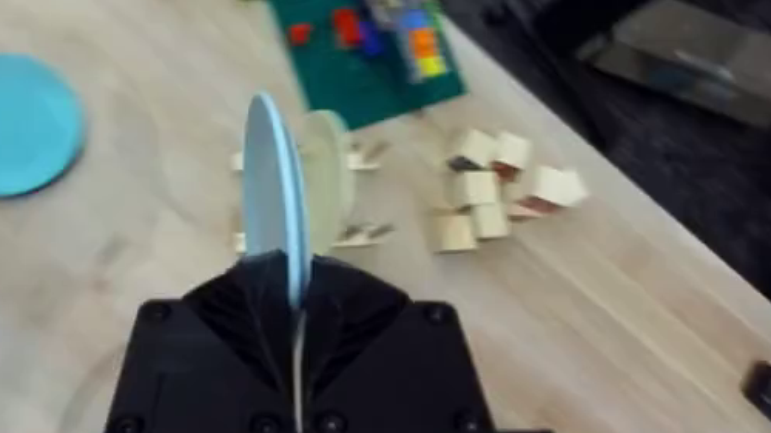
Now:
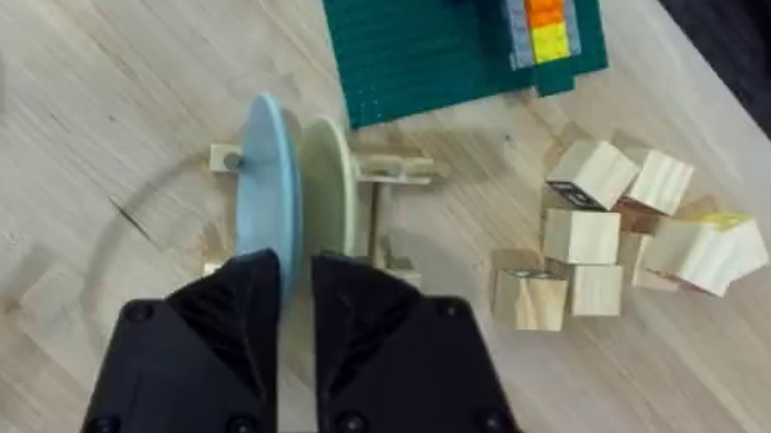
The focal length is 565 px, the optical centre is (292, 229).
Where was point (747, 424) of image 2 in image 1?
[610, 312]
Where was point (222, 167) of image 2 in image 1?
[243, 166]
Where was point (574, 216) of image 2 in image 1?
[467, 175]
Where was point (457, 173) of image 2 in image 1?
[392, 162]
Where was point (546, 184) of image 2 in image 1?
[446, 162]
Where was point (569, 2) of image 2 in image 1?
[438, 46]
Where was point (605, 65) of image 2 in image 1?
[464, 91]
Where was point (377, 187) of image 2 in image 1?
hidden
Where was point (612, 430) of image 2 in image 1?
[527, 327]
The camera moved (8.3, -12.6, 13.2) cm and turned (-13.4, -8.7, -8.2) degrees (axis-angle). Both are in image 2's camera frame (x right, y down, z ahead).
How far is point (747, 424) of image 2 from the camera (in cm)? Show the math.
Match in image 1: (610, 312)
Lens distortion: small
With the camera's turn undone = (610, 312) rotated by (13.4, 8.7, 8.2) degrees = (720, 236)
Shift in y = 236 - 424 = -188 px
Pixels from centre = 236 - 229 = 7 px
Depth = (focal length × move down - pixels from centre × move ahead) / shift = (565 × (-12.6) - 7 × 13.2) / (-188) = (-7119 - 92.4) / (-188) = -7211.4 / (-188) = 38.4 cm
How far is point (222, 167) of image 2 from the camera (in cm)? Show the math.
Match in image 1: (243, 166)
Lens distortion: small
With the camera's turn undone = (243, 166) rotated by (13.4, 8.7, 8.2) degrees = (349, 26)
Shift in y = 26 - 167 = -141 px
Pixels from centre = 26 - 229 = -203 px
Depth = (focal length × move down - pixels from centre × move ahead) / shift = (565 × (-12.6) - (-203) × 13.2) / (-141) = (-7119 - (-2679.6)) / (-141) = -4439.4 / (-141) = 31.5 cm
